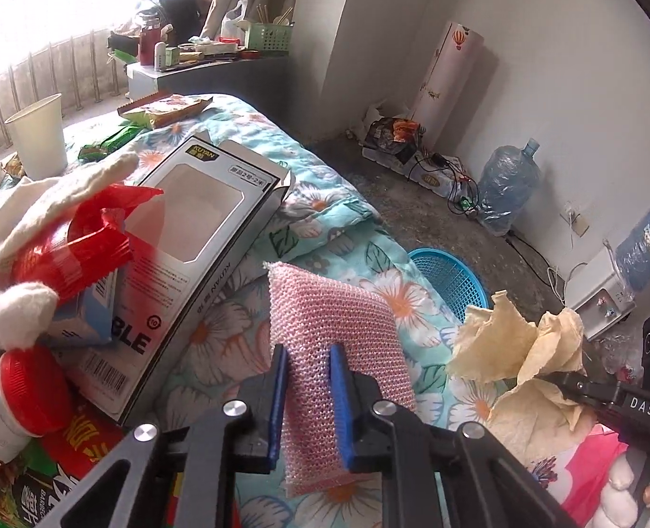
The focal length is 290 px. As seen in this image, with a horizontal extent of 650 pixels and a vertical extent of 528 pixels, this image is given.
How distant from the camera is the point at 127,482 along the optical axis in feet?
0.127

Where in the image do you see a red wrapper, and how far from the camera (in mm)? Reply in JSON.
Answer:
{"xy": [87, 245], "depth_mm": 73}

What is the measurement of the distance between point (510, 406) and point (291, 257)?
0.183 metres

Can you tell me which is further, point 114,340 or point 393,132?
point 393,132

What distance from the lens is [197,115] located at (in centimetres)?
28.8

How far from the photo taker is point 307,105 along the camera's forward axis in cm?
114.3

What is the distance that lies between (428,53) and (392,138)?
63.8cm

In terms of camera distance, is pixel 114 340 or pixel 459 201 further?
pixel 459 201

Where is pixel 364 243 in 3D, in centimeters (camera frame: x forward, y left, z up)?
(22.7, -3.1, 1.6)

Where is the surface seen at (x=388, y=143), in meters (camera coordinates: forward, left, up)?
(1.104, -0.265, 0.494)

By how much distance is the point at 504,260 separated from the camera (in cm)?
109.4

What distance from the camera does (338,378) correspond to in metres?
0.093

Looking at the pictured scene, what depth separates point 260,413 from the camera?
7.3cm

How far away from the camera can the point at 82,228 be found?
0.078 metres

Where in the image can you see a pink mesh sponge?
[333, 316]

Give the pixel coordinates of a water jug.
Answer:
(510, 183)

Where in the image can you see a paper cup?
(39, 136)

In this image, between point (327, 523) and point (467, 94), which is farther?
point (467, 94)

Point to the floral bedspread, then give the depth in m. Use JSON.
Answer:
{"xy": [219, 325], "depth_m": 0.159}

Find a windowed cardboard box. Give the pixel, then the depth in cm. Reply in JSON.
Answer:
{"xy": [191, 250], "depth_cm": 14.4}

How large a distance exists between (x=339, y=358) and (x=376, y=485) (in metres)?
0.086

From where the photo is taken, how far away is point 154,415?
0.116 metres

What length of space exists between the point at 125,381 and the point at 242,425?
0.241 ft
